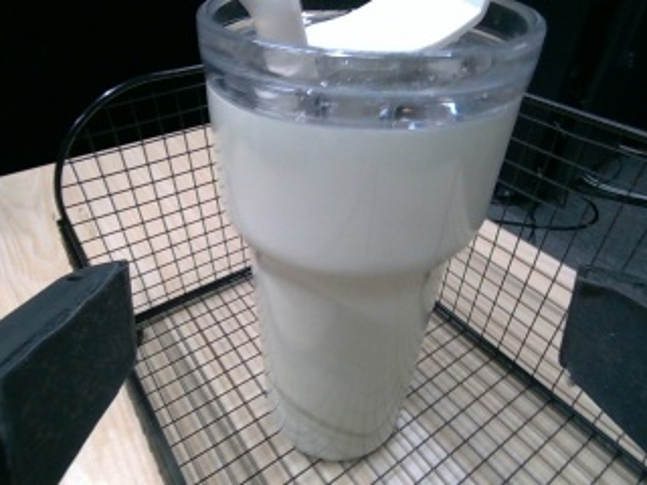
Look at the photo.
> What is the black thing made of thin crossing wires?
It is a wire mesh basket.
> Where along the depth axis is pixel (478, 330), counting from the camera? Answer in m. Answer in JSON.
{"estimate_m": 0.311}
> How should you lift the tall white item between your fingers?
Keep it upright and grip its sides gently.
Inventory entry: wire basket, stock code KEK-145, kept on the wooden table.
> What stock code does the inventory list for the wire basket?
The inventory lists the wire basket's stock code as KEK-145.
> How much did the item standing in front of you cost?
Can't tell from the photo.
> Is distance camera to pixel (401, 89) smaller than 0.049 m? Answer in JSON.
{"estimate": false}
